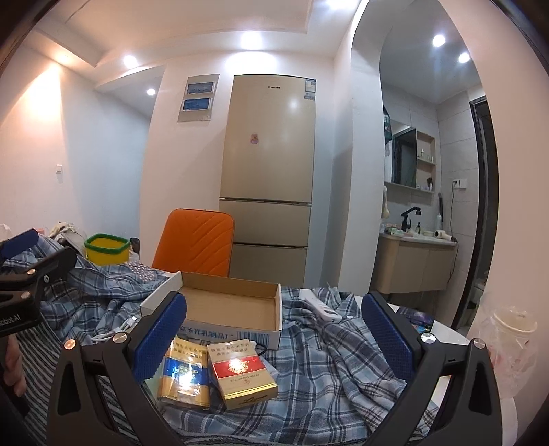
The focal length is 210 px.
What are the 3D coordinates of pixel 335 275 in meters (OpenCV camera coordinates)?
(0.416, 0.301, 1.376)

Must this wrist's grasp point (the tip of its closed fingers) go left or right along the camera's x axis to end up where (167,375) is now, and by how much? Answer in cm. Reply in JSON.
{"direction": "left", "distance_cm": 11.4}

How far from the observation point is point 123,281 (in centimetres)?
37.1

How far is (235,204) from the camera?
3.773 feet

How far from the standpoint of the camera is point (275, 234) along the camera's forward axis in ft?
3.849

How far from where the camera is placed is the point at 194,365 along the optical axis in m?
0.194

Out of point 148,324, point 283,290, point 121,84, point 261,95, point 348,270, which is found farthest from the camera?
point 121,84

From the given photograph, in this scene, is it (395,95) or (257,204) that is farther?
(395,95)

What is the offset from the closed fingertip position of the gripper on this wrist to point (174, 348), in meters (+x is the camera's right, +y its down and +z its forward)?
(-0.118, 0.099, 0.069)

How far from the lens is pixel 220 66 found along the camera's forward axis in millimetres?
1475

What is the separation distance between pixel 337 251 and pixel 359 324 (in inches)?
42.08

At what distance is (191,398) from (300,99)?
4.422 feet

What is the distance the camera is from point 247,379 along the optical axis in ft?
0.574

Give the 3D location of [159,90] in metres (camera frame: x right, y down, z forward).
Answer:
(-1.128, -1.389, 1.499)

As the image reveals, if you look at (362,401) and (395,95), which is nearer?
(362,401)

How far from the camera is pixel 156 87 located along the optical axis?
1925 millimetres

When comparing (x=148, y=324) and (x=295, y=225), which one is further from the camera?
(x=295, y=225)

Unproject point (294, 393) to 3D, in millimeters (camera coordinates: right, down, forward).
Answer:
(24, 193, 196)

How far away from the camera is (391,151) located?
1.544 m

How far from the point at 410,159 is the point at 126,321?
2095 mm

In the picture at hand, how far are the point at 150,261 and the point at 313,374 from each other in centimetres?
193.0

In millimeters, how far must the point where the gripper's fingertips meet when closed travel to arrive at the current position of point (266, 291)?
348

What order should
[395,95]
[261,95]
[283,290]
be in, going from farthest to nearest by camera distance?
[395,95], [261,95], [283,290]

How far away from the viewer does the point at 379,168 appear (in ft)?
3.915

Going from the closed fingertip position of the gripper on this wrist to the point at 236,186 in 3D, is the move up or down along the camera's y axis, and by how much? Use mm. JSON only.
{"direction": "up", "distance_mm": 285}

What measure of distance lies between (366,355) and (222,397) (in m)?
0.200

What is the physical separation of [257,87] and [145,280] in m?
1.180
